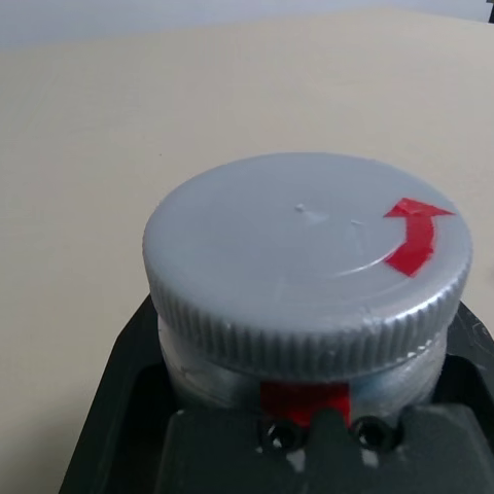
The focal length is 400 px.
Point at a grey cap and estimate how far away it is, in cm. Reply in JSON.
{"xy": [300, 267], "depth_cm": 6.6}
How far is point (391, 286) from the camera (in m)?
0.063
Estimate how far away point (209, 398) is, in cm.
7.3
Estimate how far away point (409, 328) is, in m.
0.061
